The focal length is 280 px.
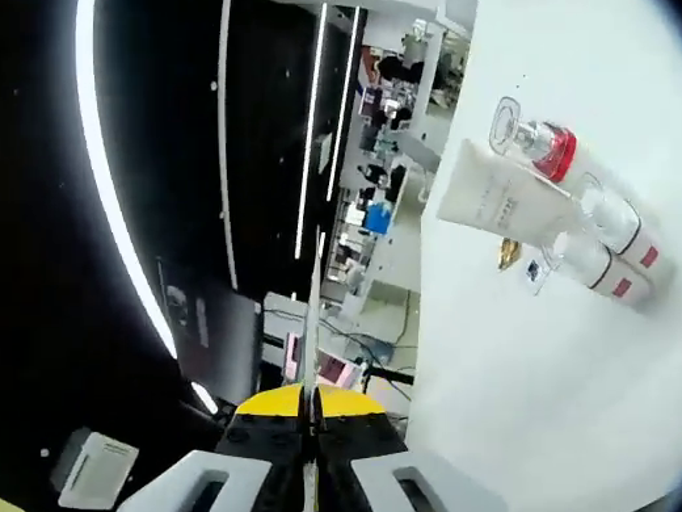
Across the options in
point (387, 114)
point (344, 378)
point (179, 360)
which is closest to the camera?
point (344, 378)

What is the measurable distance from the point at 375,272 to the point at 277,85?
9.871ft

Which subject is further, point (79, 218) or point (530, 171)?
point (79, 218)

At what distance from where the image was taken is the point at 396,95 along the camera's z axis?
4.422 meters

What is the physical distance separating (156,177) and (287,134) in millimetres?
2691

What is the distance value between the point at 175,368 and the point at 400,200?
3308mm

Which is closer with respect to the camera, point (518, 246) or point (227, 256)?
point (518, 246)

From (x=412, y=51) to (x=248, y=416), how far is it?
416.6 cm

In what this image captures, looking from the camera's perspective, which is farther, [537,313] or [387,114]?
[387,114]

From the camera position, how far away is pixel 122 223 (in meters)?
1.473

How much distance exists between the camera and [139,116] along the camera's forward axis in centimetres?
163.8

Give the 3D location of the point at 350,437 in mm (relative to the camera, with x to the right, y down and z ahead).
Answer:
(4, 52, 68)

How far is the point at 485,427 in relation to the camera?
28.4cm

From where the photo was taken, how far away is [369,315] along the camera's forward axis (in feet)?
12.829

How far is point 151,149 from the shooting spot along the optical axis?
6.229 ft

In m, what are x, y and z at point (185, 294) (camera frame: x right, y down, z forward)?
(-0.449, 0.111, 0.712)

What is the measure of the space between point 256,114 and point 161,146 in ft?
5.374

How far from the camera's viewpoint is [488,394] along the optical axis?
317mm

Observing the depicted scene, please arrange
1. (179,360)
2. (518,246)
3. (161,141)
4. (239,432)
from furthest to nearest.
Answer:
1. (161,141)
2. (179,360)
3. (518,246)
4. (239,432)

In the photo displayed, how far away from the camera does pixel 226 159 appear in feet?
9.467

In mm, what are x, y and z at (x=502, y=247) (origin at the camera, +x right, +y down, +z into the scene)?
(277, -16, 416)

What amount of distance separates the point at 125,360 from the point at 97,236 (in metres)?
1.329

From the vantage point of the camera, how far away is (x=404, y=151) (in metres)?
2.241
